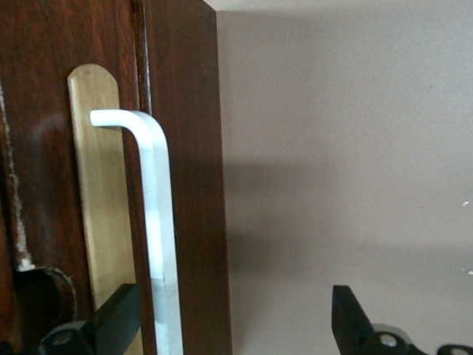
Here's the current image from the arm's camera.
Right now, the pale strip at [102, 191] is 8.5 centimeters from the gripper tips.
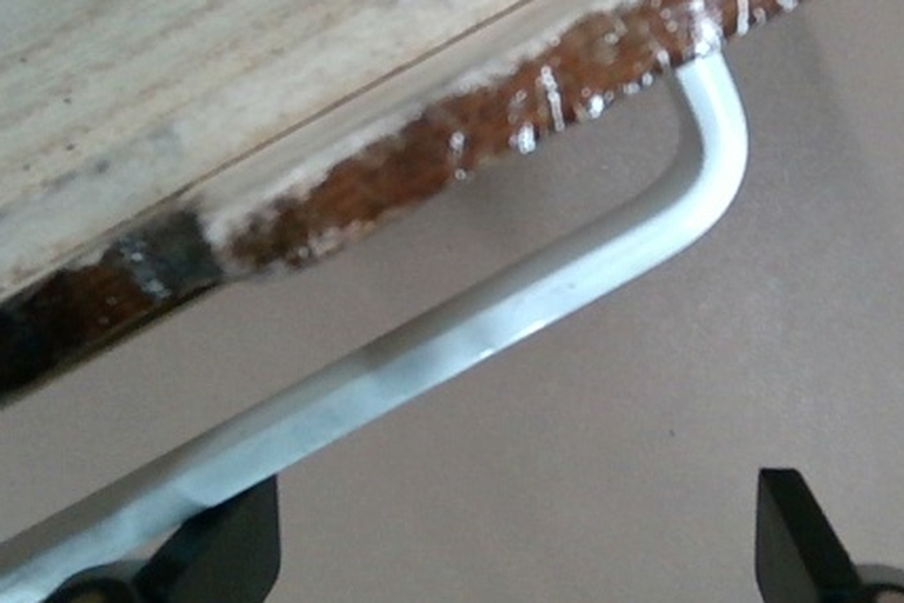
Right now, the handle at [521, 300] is 5.8 centimeters from the gripper tips.
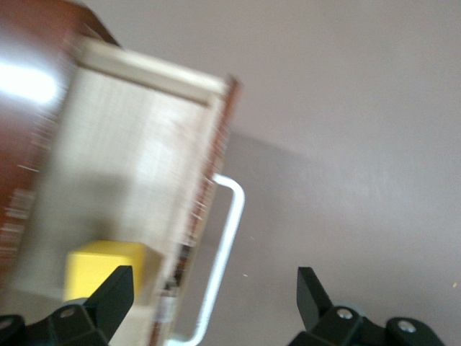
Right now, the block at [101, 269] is 12.4 centimeters from the gripper tips.
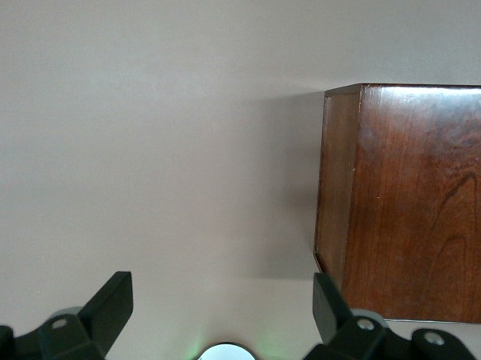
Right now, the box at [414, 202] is 35.9 centimeters from the gripper tips.
